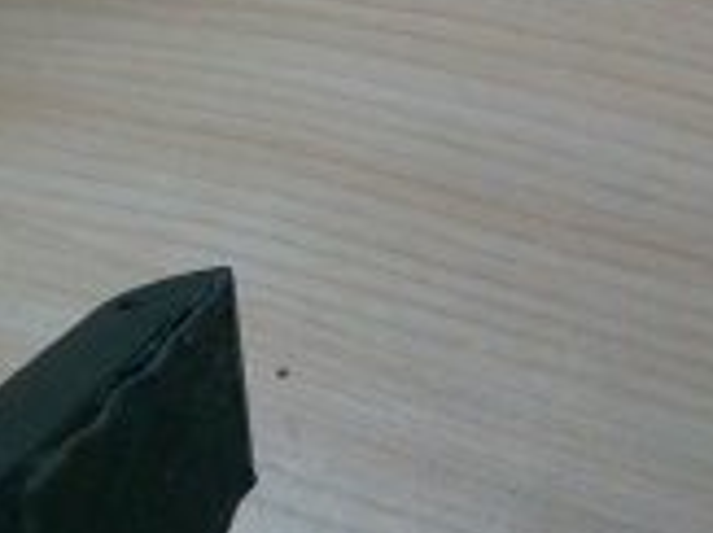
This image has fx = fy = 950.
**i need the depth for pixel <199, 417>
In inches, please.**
That's 3.6 inches.

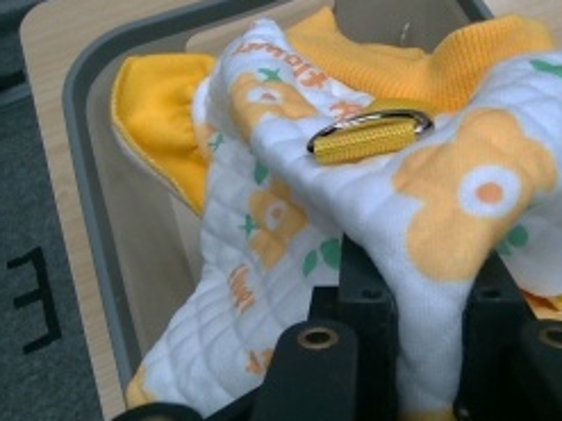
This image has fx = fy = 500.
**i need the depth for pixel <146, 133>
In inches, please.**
That's 7.3 inches.

